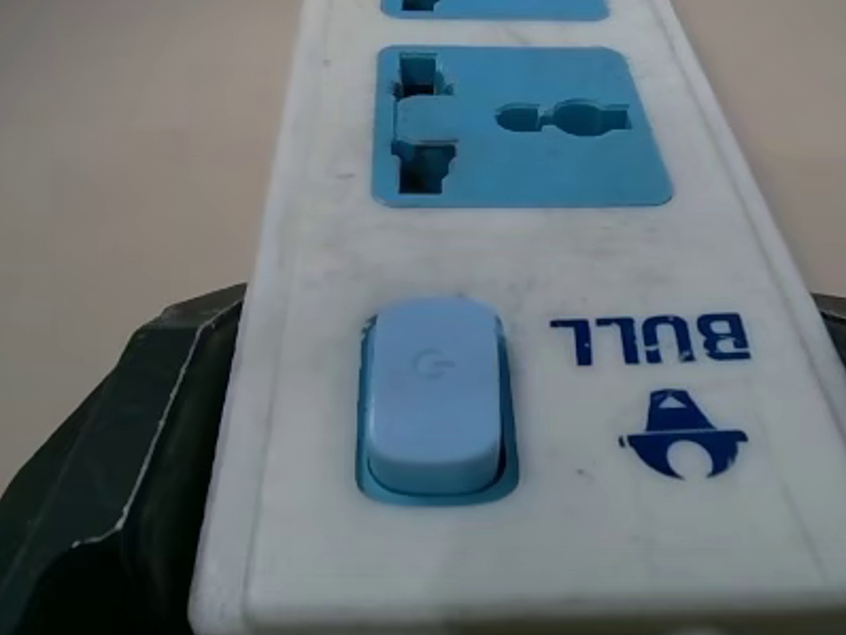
In the real world, how wide is the small blue switch at (432, 347) in mm? Roughly is fine.
11 mm
